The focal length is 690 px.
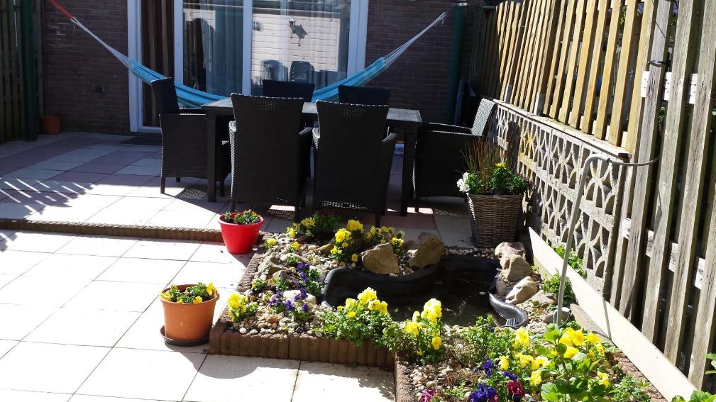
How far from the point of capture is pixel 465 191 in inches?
181

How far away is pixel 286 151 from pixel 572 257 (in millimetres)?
2158

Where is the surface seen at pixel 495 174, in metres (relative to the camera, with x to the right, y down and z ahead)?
(0.90, -0.17, 4.52)

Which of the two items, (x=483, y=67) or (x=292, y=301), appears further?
(x=483, y=67)

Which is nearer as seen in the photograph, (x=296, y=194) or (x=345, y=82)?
(x=296, y=194)

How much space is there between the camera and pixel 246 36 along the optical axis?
872 cm

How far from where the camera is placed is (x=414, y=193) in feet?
19.4

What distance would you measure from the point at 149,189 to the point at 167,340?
3035mm

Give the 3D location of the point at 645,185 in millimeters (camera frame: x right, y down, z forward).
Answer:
(1143, -62, 2752)

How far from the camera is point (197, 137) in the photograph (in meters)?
5.52

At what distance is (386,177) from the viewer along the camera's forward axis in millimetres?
4914

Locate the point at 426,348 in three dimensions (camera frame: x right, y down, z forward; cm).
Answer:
(27, 58, 273)

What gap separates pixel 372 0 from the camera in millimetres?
8413

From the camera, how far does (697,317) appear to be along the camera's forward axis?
2.25 m

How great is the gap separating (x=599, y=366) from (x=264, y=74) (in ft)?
23.2

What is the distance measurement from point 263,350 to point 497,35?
460cm

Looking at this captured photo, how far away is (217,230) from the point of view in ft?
14.9

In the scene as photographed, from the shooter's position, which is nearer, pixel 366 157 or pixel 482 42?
pixel 366 157

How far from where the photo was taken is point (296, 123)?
4.79 meters

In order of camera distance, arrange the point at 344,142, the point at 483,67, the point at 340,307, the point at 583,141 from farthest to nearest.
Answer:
the point at 483,67, the point at 344,142, the point at 583,141, the point at 340,307

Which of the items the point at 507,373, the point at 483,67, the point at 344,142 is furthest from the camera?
the point at 483,67

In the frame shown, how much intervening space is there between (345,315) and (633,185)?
4.37 ft

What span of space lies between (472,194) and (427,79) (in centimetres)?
425
